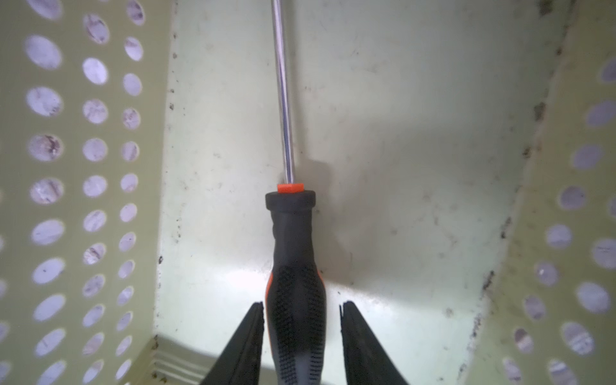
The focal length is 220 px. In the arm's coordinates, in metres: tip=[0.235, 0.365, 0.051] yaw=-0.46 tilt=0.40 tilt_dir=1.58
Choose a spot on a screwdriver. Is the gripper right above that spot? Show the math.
Screwdriver: at (295, 293)
Spot straight below the gripper: (300, 313)
Error right in the image ≈ -0.002 m
Error up in the image ≈ 0.007 m
Image right, in the arm's axes = (cos(yaw), sin(yaw)) = (cos(-0.46), sin(-0.46)) = (0.896, -0.444)
Image up, in the arm's axes = (-sin(yaw), cos(yaw)) = (0.444, 0.896)
Move = error right × image right + error up × image up = -0.002 × (0.896, -0.444) + 0.007 × (0.444, 0.896) = (0.001, 0.007) m
Goal = tip + move = (0.235, 0.365) + (0.001, 0.007) = (0.236, 0.372) m
Length of the move = √(0.001² + 0.007²) = 0.007 m
Lined up (within 0.02 m)? 0.007 < 0.02, so yes
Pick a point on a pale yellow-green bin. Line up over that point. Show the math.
Pale yellow-green bin: at (83, 167)
Spot straight below the gripper: (300, 313)
Error right in the image ≈ -0.087 m
Error up in the image ≈ 0.059 m
Image right, in the arm's axes = (cos(yaw), sin(yaw)) = (cos(-0.46), sin(-0.46)) = (0.896, -0.444)
Image up, in the arm's axes = (-sin(yaw), cos(yaw)) = (0.444, 0.896)
Move = error right × image right + error up × image up = -0.087 × (0.896, -0.444) + 0.059 × (0.444, 0.896) = (-0.052, 0.091) m
Goal = tip + move = (0.235, 0.365) + (-0.052, 0.091) = (0.183, 0.456) m
Length of the move = √((-0.052)² + 0.091²) = 0.105 m
Lined up already (within 0.02 m)? 0.105 ≥ 0.02, so no
